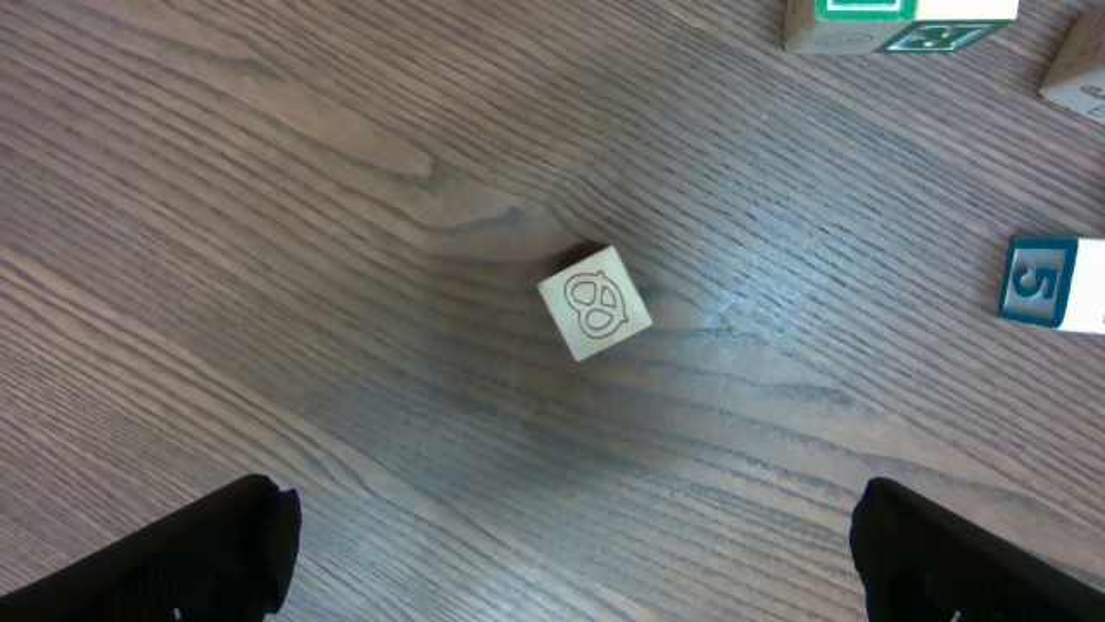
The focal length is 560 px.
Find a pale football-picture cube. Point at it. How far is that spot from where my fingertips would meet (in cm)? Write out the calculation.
Where the fingertips would meet: pixel (548, 511), depth ≈ 9.5 cm
Pale football-picture cube: pixel (593, 299), depth ≈ 19.0 cm
Forward = object depth - fingertip depth = 19.0 - 9.5 = 9.5 cm
Right of the fingertips ≈ 1.4 cm
Down from the fingertips ≈ -3.8 cm
Straight-line distance = sqrt(forward^2 + right^2 + down^2) = sqrt(9.5^2 + 1.4^2 + (-3.8)^2) = 10.3 cm
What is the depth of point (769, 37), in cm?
20.5
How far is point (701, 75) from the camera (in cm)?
20.9
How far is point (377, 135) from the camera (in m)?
0.22
